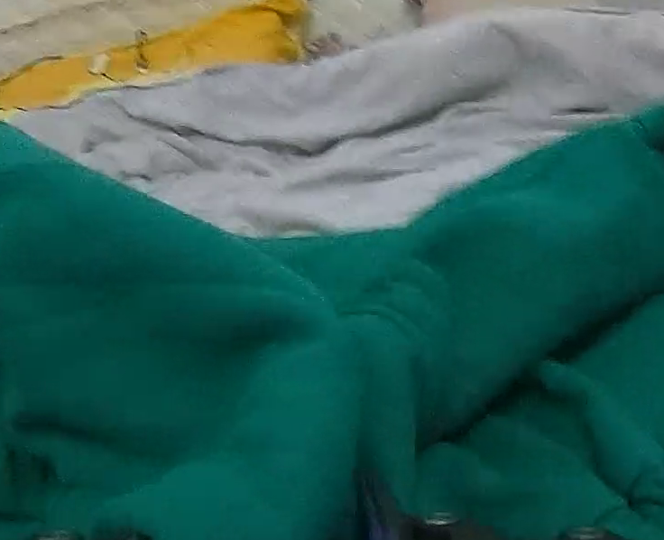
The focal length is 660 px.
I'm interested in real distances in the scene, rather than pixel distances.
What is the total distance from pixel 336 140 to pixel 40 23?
669mm

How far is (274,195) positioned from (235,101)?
18.2cm

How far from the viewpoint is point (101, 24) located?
0.998 metres

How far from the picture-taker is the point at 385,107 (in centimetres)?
66.4

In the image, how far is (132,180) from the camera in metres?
0.678

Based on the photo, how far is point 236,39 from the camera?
861 mm

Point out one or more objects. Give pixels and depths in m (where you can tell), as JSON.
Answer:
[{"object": "yellow pillow", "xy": [162, 55], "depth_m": 0.864}, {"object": "green garment", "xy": [216, 335]}]

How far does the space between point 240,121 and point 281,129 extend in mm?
48

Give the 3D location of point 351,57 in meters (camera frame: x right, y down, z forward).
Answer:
(0.022, -0.231, 0.692)

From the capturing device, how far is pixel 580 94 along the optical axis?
61.7 centimetres

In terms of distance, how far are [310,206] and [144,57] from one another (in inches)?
19.55

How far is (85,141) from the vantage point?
718 millimetres

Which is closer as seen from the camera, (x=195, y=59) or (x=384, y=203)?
(x=384, y=203)

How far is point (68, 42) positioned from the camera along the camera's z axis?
101.2 cm

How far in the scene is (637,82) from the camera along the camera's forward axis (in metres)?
0.606

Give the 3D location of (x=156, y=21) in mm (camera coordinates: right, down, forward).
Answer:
(-279, -406, 992)
